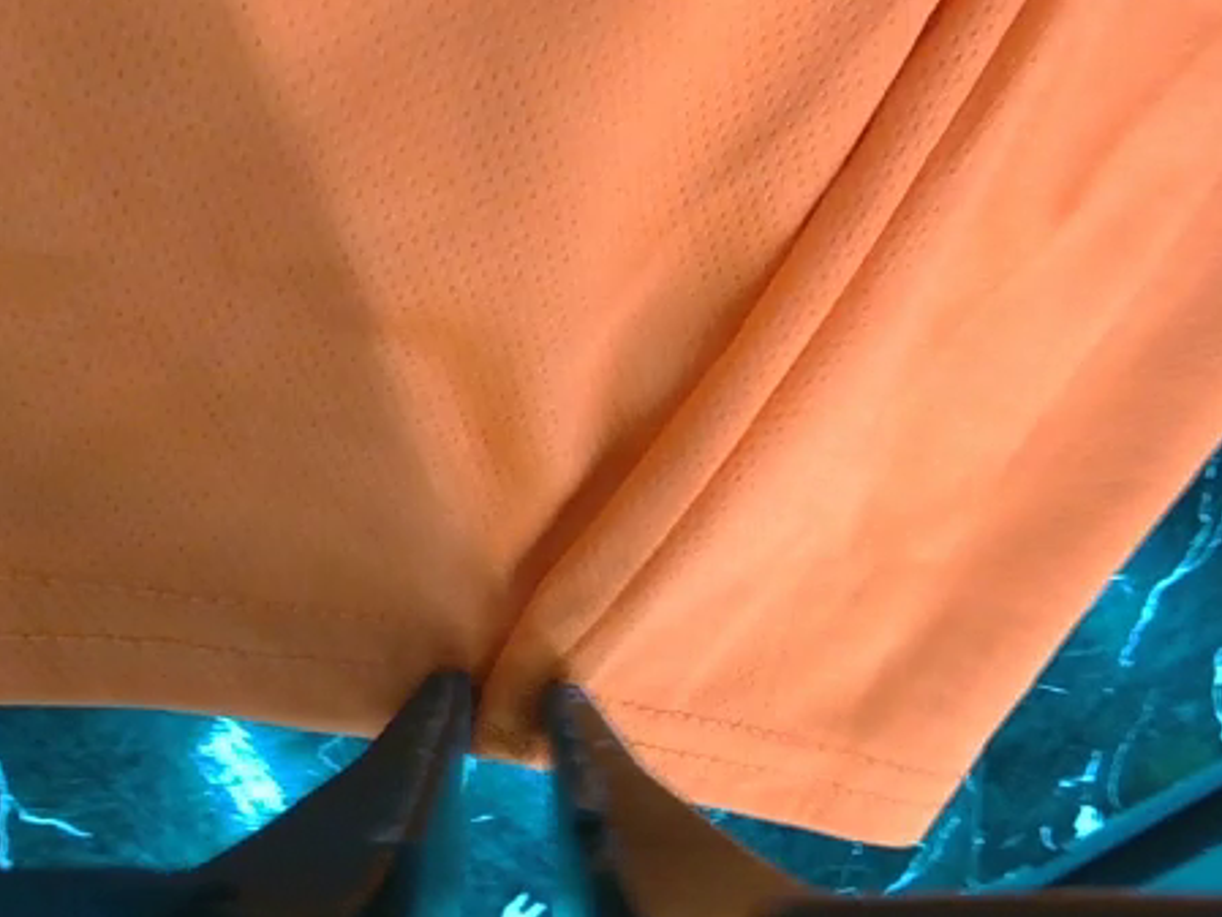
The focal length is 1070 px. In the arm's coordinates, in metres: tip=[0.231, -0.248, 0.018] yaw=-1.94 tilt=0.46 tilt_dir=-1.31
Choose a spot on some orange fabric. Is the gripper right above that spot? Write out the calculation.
Orange fabric: pixel (711, 311)
Spot straight below the gripper: (493, 685)
Offset right in the picture ~ 0.032 m
Offset up in the picture ~ 0.051 m
Picture right, in the arm's axes = (cos(yaw), sin(yaw)) = (cos(-1.94), sin(-1.94)) = (-0.361, -0.933)
Picture up, in the arm's axes = (-sin(yaw), cos(yaw)) = (0.933, -0.361)
Move = offset right * picture right + offset up * picture up = 0.032 * (-0.361, -0.933) + 0.051 * (0.933, -0.361) = (0.036, -0.048) m
Target = tip + move = (0.231, -0.248) + (0.036, -0.048) = (0.267, -0.296) m
Length of the move = sqrt(0.036**2 + (-0.048)**2) = 0.060 m
Lined up (within 0.02 m)? 0.060 >= 0.02, so no
